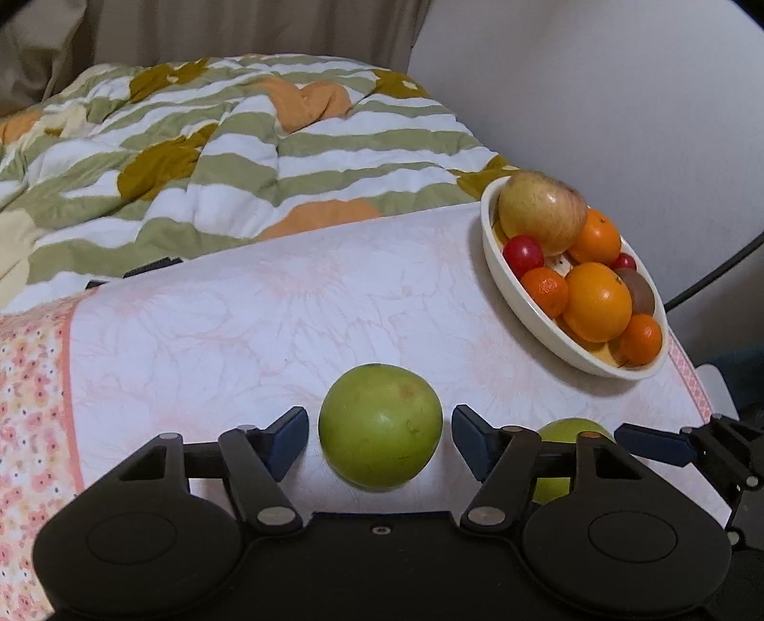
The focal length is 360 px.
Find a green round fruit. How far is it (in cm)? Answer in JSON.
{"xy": [380, 419], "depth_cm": 12.9}
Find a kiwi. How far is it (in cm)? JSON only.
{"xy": [643, 300], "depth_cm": 23.5}
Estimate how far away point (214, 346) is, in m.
0.168
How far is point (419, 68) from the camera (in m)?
0.994
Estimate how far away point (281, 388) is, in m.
0.168
